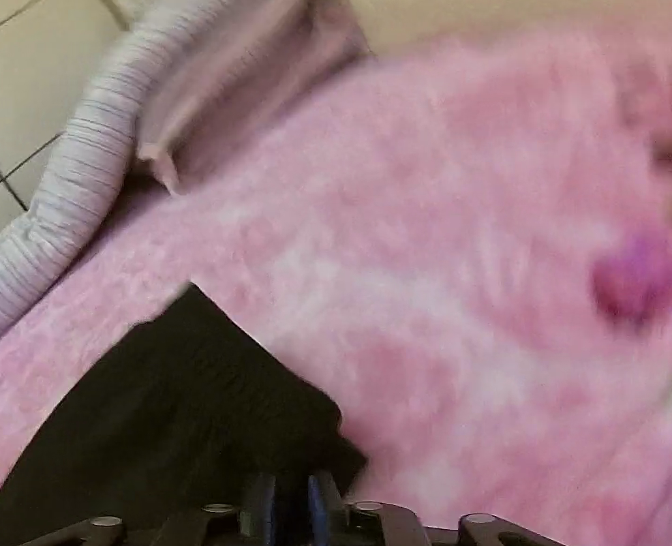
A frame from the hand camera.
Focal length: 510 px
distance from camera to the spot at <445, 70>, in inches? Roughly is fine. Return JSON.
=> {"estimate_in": 24}
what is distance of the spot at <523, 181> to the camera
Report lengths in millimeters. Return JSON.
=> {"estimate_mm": 302}
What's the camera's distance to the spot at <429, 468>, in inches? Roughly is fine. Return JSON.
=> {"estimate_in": 7}
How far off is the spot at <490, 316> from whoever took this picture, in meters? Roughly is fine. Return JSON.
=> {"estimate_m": 0.22}
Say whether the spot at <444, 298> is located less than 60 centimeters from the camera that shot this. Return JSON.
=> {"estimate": true}
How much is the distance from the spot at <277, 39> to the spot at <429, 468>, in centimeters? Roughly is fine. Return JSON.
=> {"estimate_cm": 82}
